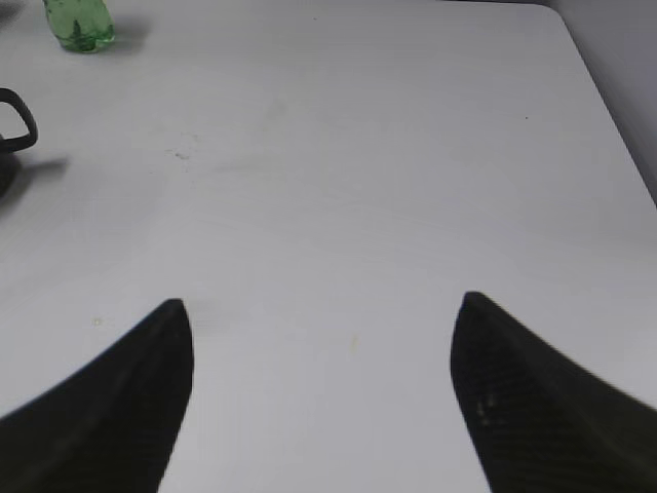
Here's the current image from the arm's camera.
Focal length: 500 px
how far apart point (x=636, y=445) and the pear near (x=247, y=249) I can't tell, because I don't see any pear.
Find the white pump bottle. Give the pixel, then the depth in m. I can't see the white pump bottle here.
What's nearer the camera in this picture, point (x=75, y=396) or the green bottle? point (x=75, y=396)
